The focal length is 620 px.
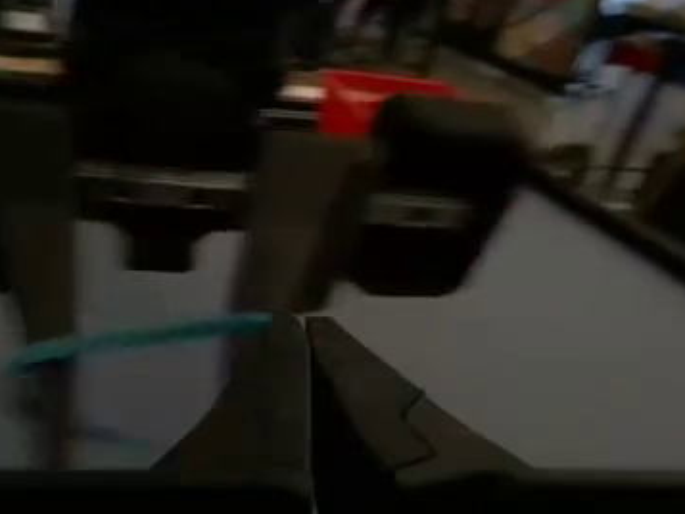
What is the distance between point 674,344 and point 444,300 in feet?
0.509

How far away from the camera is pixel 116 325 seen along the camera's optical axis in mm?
288

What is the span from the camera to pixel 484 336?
1.241ft

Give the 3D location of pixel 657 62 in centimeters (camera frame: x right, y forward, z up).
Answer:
(149.5, 322.9, 94.4)

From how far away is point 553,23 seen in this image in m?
4.745

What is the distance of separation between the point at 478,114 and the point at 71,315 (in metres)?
0.112

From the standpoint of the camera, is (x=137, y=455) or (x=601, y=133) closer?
(x=137, y=455)

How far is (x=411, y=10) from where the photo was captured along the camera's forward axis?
14.524 ft

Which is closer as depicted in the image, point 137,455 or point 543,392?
point 137,455

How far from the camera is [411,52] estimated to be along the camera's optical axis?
456.3 centimetres

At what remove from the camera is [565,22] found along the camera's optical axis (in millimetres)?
4676

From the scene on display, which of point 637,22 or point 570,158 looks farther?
point 637,22

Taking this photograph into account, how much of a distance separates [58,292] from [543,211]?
21.18 inches

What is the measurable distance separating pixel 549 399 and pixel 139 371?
0.208m

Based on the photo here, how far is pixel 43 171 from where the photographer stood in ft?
0.419

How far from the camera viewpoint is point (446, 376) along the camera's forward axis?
13.08 inches

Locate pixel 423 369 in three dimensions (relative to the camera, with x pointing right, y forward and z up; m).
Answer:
(0.039, 0.331, -0.057)
